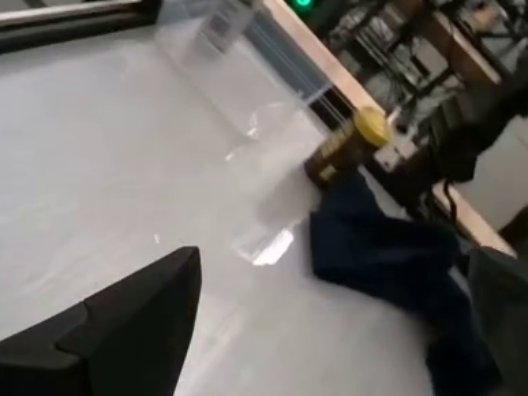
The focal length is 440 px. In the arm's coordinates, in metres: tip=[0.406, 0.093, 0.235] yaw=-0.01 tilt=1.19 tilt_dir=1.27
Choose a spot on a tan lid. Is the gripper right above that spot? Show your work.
Tan lid: pixel (370, 120)
Where the gripper would land: below the image
Error right in the image ≈ 0.172 m
Error up in the image ≈ 0.321 m
Image right, in the arm's axes = (cos(yaw), sin(yaw)) = (cos(-0.01), sin(-0.01)) = (1.000, -0.010)
Image up, in the arm's axes = (-sin(yaw), cos(yaw)) = (0.010, 1.000)
Move = error right × image right + error up × image up = 0.172 × (1.000, -0.010) + 0.321 × (0.010, 1.000) = (0.175, 0.319) m
New position = tip + move = (0.406, 0.093) + (0.175, 0.319) = (0.581, 0.412) m
Length of the move = √(0.175² + 0.319²) = 0.364 m
Lined up (within 0.02 m)? 0.364 ≥ 0.02, so no
